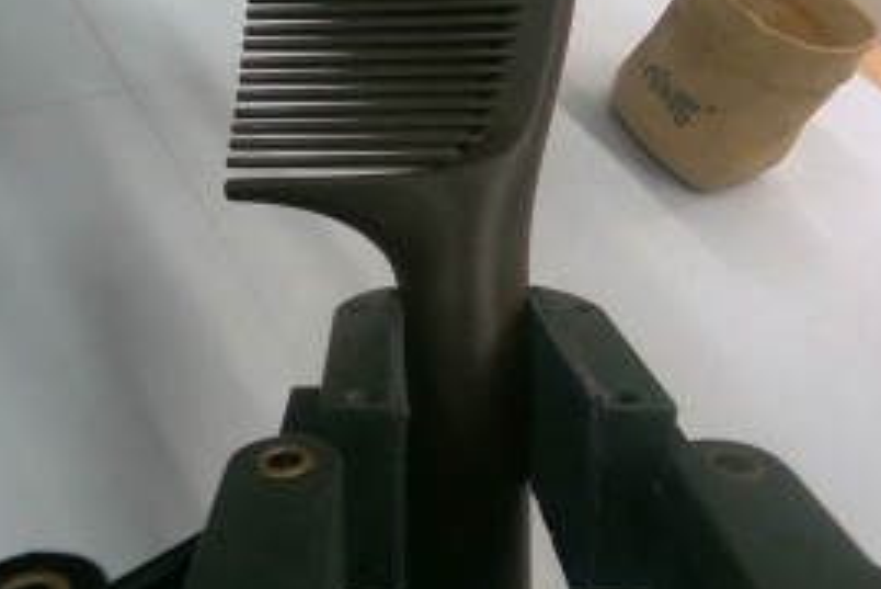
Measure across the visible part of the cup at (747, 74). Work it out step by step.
Physical size ≈ 7.3 cm
Endpoints: (668, 7), (804, 122)
Size in pixels = √((804 - 668)² + (122 - 7)²) = 178 px
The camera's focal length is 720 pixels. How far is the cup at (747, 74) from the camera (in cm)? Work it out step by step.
Depth = focal length · physical size / size in pixels = 720 · 7.3 / 178 = 29.5 cm
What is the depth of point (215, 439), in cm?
21.3
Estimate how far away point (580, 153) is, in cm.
32.6
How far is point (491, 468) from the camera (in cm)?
8.7
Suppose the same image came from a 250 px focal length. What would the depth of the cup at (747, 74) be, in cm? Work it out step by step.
Depth = focal length · physical size / size in pixels = 250 · 7.3 / 178 = 10.3 cm
